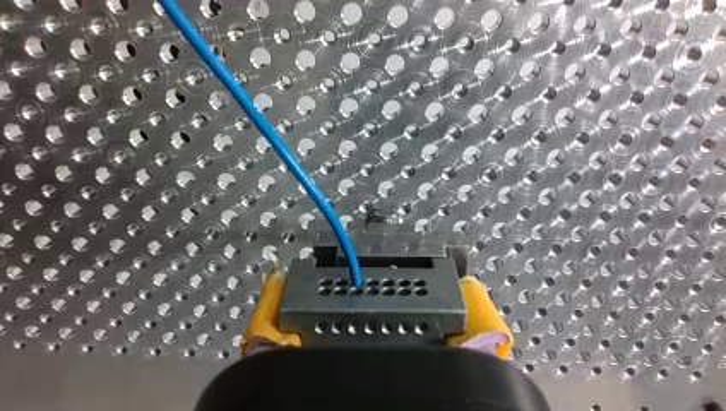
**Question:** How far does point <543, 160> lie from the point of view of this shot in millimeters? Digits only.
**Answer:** 250

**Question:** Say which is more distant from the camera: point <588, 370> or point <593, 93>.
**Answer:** point <588, 370>

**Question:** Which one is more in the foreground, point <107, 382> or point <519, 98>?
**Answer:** point <519, 98>

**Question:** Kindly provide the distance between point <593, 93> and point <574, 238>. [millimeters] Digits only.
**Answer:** 75

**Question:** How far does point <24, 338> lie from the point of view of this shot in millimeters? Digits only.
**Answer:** 304

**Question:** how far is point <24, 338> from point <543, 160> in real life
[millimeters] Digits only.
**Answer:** 308

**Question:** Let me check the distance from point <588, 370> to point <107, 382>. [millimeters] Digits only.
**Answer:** 291

